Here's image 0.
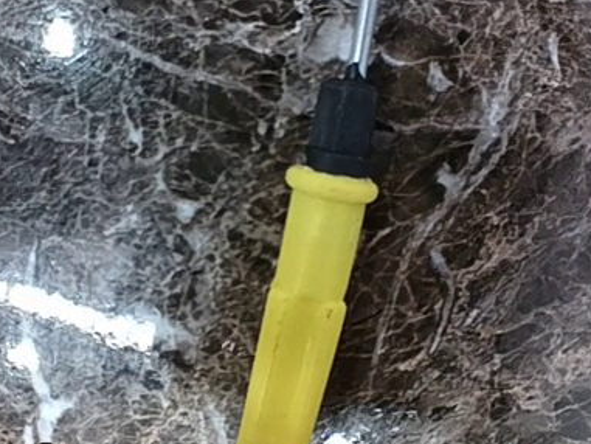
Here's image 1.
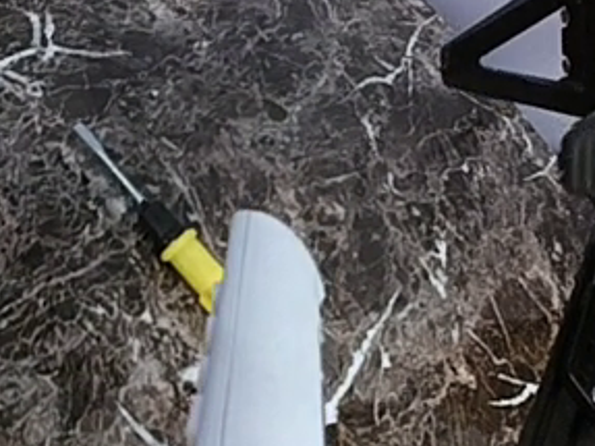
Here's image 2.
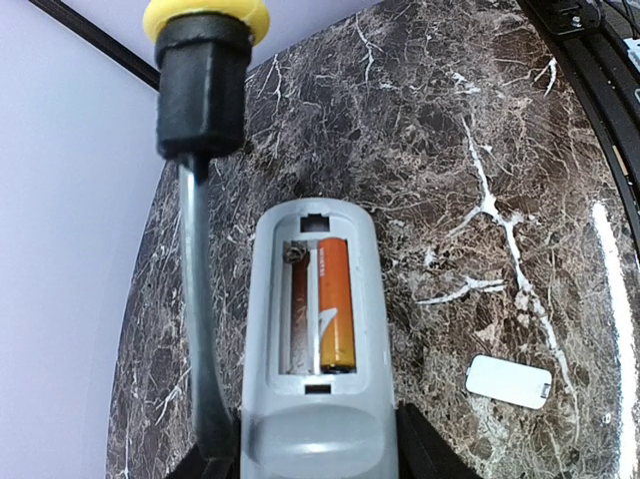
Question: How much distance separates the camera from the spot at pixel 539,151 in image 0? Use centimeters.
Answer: 11.7 cm

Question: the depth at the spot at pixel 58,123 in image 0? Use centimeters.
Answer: 11.9 cm

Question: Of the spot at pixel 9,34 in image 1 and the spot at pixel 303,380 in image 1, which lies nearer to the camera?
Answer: The spot at pixel 303,380 in image 1

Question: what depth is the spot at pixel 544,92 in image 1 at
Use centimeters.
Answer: 25.7 cm

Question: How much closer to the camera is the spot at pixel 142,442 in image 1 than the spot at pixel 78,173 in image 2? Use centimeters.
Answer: 28.9 cm

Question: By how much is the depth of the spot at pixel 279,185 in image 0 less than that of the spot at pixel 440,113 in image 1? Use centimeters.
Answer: 40.9 cm

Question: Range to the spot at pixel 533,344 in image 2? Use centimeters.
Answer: 19.7 cm

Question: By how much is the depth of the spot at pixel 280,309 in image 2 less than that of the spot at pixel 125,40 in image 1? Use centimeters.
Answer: 26.0 cm

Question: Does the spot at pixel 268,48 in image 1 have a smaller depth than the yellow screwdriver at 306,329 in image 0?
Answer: No

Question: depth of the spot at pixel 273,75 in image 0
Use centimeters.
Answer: 11.6 cm

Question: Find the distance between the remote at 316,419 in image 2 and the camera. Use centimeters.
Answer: 8.0 cm

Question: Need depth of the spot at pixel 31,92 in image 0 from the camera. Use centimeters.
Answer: 11.8 cm

